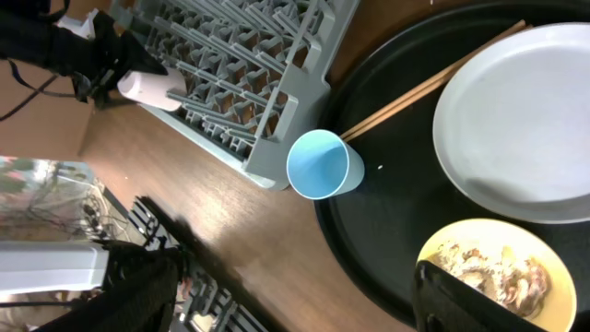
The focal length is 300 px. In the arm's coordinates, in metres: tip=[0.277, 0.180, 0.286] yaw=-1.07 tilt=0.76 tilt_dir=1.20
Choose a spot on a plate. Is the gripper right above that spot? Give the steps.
Plate: pixel (511, 132)
Spot straight below the gripper: (427, 224)
Offset right in the picture ≈ 0.087 m
Offset up in the picture ≈ 0.099 m
Picture right, in the arm's axes = (cos(yaw), sin(yaw)) = (cos(-1.07), sin(-1.07)) = (0.480, -0.877)
Picture up, in the arm's axes = (-sin(yaw), cos(yaw)) = (0.877, 0.480)
Move = offset right × picture right + offset up × picture up = 0.087 × (0.480, -0.877) + 0.099 × (0.877, 0.480) = (0.129, -0.029) m
New position = tip + move = (0.277, 0.180) + (0.129, -0.029) = (0.406, 0.151) m
Distance to move = √(0.129² + (-0.029)²) = 0.132 m
Lined up (within 0.02 m)? 0.132 ≥ 0.02, so no
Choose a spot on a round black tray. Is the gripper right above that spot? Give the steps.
Round black tray: pixel (380, 220)
Spot straight below the gripper: (427, 224)
Offset right in the picture ≈ -0.055 m
Offset up in the picture ≈ 0.002 m
Picture right, in the arm's axes = (cos(yaw), sin(yaw)) = (cos(-1.07), sin(-1.07)) = (0.480, -0.877)
Picture up, in the arm's axes = (-sin(yaw), cos(yaw)) = (0.877, 0.480)
Move = offset right × picture right + offset up × picture up = -0.055 × (0.480, -0.877) + 0.002 × (0.877, 0.480) = (-0.025, 0.049) m
New position = tip + move = (0.277, 0.180) + (-0.025, 0.049) = (0.252, 0.229) m
Distance to move = √((-0.025)² + 0.049²) = 0.055 m
Lined up (within 0.02 m)? 0.055 ≥ 0.02, so no
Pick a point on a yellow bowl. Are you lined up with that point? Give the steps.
Yellow bowl: pixel (490, 231)
Spot straight below the gripper: (427, 224)
Offset right in the picture ≈ 0.061 m
Offset up in the picture ≈ -0.003 m
Picture right, in the arm's axes = (cos(yaw), sin(yaw)) = (cos(-1.07), sin(-1.07)) = (0.480, -0.877)
Picture up, in the arm's axes = (-sin(yaw), cos(yaw)) = (0.877, 0.480)
Move = offset right × picture right + offset up × picture up = 0.061 × (0.480, -0.877) + (-0.003) × (0.877, 0.480) = (0.027, -0.055) m
New position = tip + move = (0.277, 0.180) + (0.027, -0.055) = (0.304, 0.125) m
Distance to move = √(0.027² + (-0.055)²) = 0.061 m
Lined up (within 0.02 m)? 0.061 ≥ 0.02, so no
